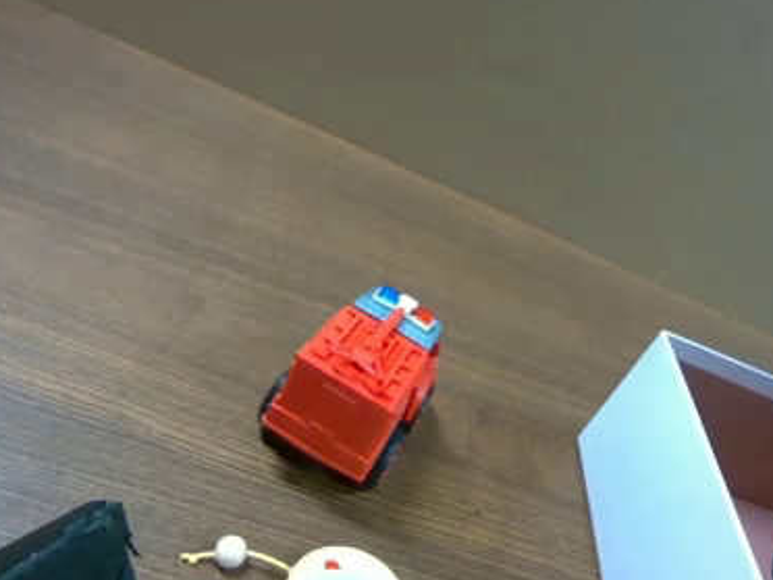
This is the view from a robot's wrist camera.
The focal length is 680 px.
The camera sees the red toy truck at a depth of 27 centimetres.
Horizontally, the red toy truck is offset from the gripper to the left.
